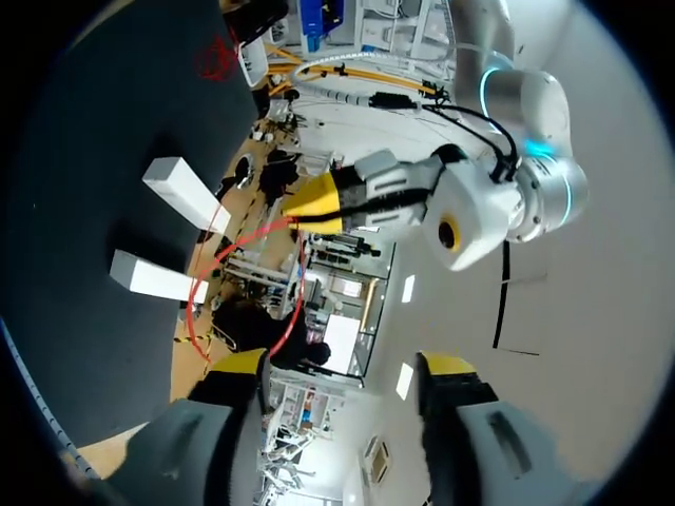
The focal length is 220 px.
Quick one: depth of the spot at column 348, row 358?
2.18 m.
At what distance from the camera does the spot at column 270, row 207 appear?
2.82 m.
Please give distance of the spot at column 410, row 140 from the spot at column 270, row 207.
2.10 m.
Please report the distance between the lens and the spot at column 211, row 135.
0.51 m.
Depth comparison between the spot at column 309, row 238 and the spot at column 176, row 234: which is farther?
The spot at column 309, row 238.
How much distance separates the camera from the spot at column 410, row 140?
2.60 m.
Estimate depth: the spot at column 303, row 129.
2.79 m.
